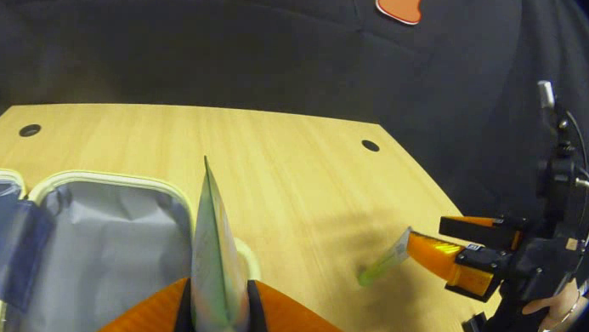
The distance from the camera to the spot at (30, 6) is 25.4 cm.
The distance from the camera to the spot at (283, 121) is 70.1 cm.
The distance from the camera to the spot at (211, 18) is 46.2 cm.
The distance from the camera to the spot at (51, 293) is 18.3 cm.
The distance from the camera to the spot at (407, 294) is 36.8 cm.
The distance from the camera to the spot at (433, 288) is 39.6 cm.
